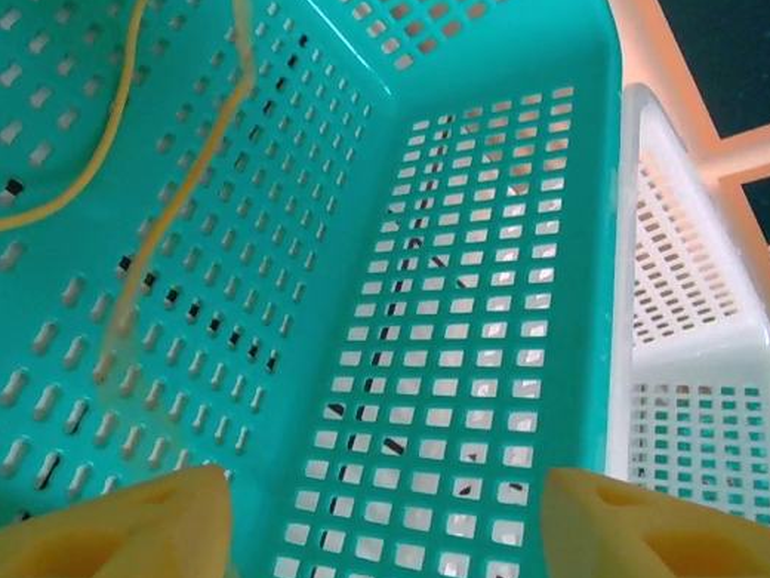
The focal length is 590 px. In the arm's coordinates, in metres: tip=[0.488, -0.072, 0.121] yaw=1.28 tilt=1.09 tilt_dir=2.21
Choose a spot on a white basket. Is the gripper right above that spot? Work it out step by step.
White basket: pixel (711, 433)
Spot straight below the gripper: (89, 488)
Offset right in the picture ≈ 0.377 m
Offset up in the picture ≈ 0.034 m
Picture right, in the arm's axes = (cos(yaw), sin(yaw)) = (cos(1.28), sin(1.28)) = (0.287, 0.958)
Picture up, in the arm's axes = (-sin(yaw), cos(yaw)) = (-0.958, 0.287)
Move = offset right * picture right + offset up * picture up = 0.377 * (0.287, 0.958) + 0.034 * (-0.958, 0.287) = (0.076, 0.371) m
New position = tip + move = (0.488, -0.072) + (0.076, 0.371) = (0.564, 0.299) m
Length of the move = sqrt(0.076^2 + 0.371^2) = 0.379 m
Lined up (within 0.02 m)? 0.379 >= 0.02, so no
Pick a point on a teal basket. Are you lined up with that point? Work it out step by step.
Teal basket: pixel (372, 323)
Spot straight below the gripper: (89, 488)
Offset right in the picture ≈ 0.085 m
Offset up in the picture ≈ 0.060 m
Picture right, in the arm's axes = (cos(yaw), sin(yaw)) = (cos(1.28), sin(1.28)) = (0.287, 0.958)
Picture up, in the arm's axes = (-sin(yaw), cos(yaw)) = (-0.958, 0.287)
Move = offset right * picture right + offset up * picture up = 0.085 * (0.287, 0.958) + 0.060 * (-0.958, 0.287) = (-0.033, 0.099) m
New position = tip + move = (0.488, -0.072) + (-0.033, 0.099) = (0.455, 0.027) m
Length of the move = sqrt((-0.033)^2 + 0.099^2) = 0.104 m
Lined up (within 0.02 m)? 0.104 >= 0.02, so no
